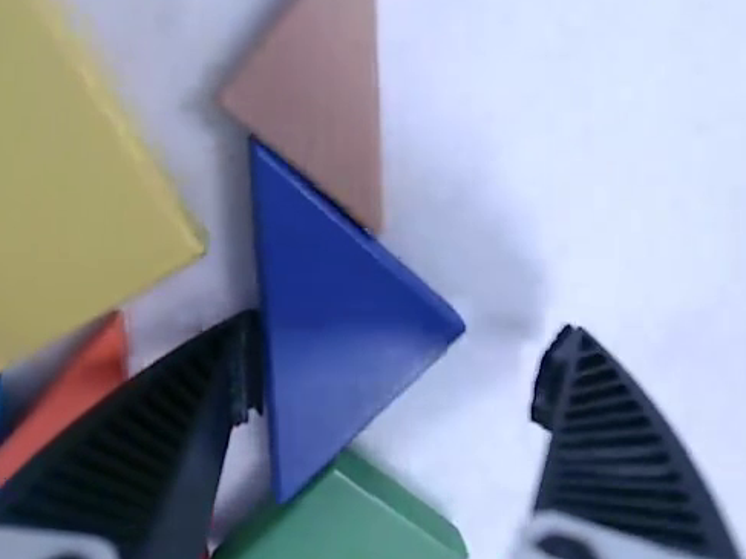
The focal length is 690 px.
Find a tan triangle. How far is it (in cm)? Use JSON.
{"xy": [322, 81], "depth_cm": 9.9}
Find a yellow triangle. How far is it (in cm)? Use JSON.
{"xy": [2, 189], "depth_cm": 10.1}
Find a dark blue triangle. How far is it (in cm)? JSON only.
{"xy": [330, 311], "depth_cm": 10.7}
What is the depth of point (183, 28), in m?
0.10
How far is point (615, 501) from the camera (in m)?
0.08
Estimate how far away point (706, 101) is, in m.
0.10
